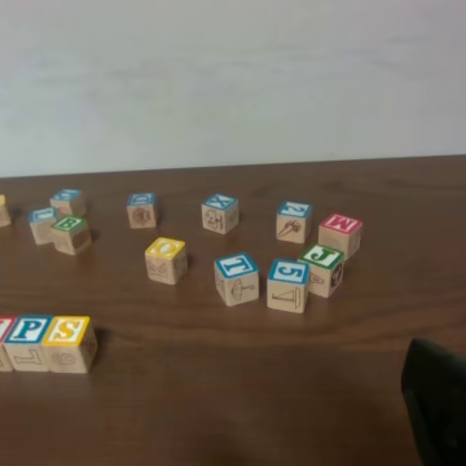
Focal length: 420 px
the cube at pixel x=234, y=273 left/right of gripper:
Right
the cube at pixel x=234, y=273 distance along gripper axis:
23.3 centimetres
